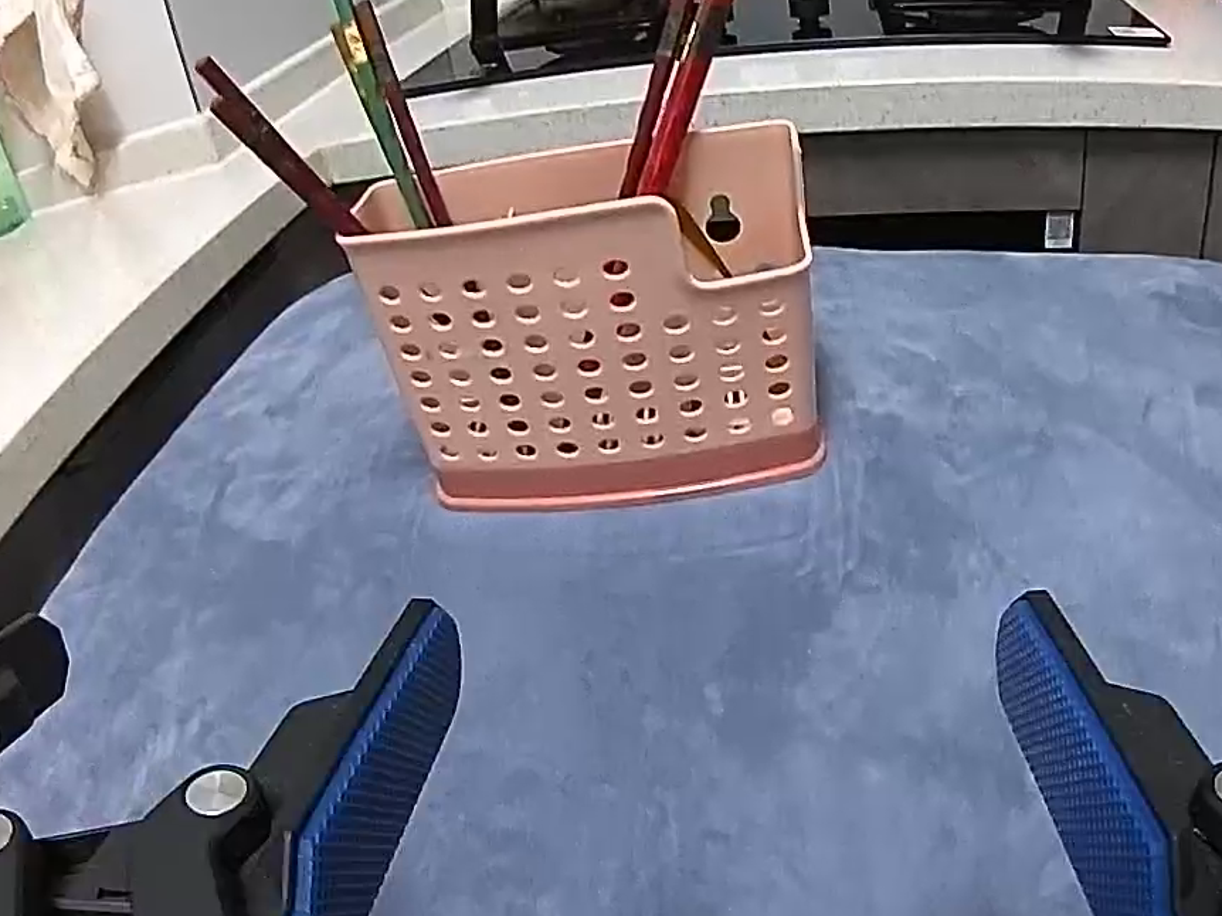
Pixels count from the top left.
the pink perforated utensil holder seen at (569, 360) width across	17.9 centimetres
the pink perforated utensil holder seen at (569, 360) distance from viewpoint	35.3 centimetres
